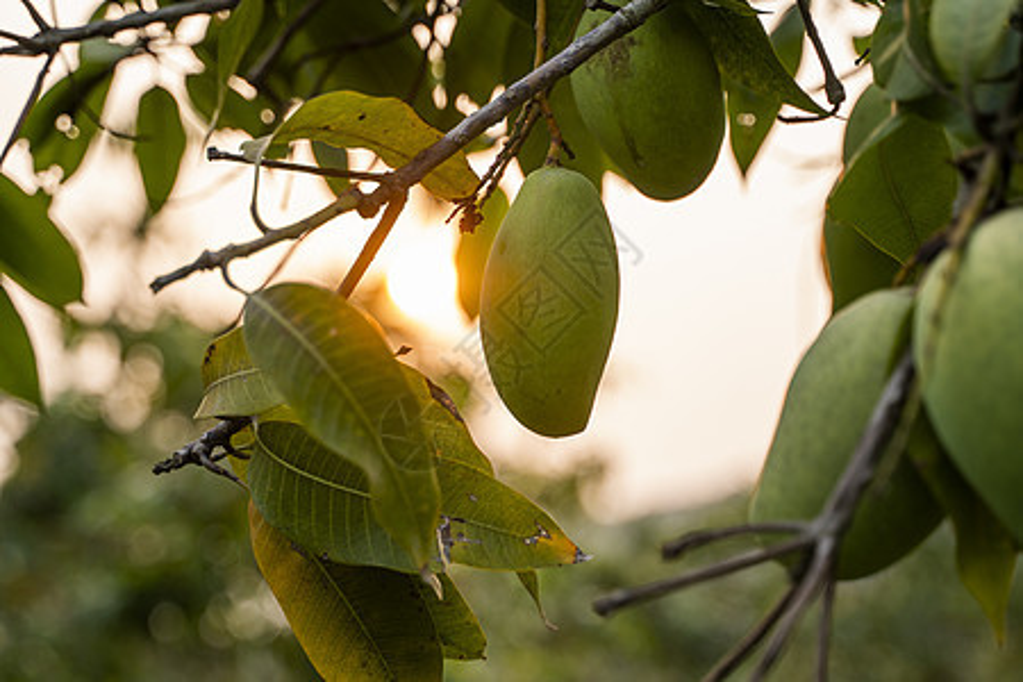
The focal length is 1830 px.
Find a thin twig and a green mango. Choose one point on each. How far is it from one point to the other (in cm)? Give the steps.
Thin twig: at (696, 576), depth ≈ 57.2 cm
Green mango: at (839, 430), depth ≈ 67.1 cm
Offset across the image ≈ 7.5 cm
Depth offset = 67.1 − 57.2 = 9.9 cm
Distance = √(offset across the image² + depth offset²) = √(7.5² + 9.9²) = 12.4 cm
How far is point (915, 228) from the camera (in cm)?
84.3
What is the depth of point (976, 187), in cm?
63.6
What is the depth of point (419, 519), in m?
0.741
